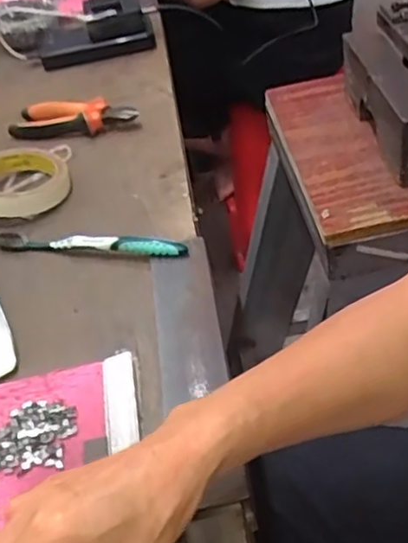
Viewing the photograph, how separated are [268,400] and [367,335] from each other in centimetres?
7.4

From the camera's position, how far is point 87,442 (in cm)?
43.3

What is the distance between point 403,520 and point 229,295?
100.1 cm

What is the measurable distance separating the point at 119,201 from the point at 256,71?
24.46 inches

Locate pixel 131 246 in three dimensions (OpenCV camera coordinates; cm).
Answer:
(-6.3, -2.2, 56.1)

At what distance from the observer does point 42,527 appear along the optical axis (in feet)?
1.02

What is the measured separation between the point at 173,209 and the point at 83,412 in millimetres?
233

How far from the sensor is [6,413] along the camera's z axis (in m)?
0.47

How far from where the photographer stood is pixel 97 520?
0.31 metres

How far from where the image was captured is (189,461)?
1.093 feet

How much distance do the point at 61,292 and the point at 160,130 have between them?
0.843ft

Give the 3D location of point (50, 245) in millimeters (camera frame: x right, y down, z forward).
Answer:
(-140, -25, 595)

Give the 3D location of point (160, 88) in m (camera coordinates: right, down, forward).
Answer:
(-0.052, -0.226, 0.779)

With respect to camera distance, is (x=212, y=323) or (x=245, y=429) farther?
(x=212, y=323)

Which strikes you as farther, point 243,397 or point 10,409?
point 10,409

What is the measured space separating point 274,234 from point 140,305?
45.9 centimetres

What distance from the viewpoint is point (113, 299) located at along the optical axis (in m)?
0.54

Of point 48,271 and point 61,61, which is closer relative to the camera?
point 48,271

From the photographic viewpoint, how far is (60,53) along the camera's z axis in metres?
0.88

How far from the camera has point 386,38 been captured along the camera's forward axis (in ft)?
2.31

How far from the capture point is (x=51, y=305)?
1.761 feet

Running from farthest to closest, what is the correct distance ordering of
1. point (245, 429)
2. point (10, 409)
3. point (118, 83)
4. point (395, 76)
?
point (118, 83) → point (395, 76) → point (10, 409) → point (245, 429)

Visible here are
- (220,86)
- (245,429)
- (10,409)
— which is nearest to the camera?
(245,429)
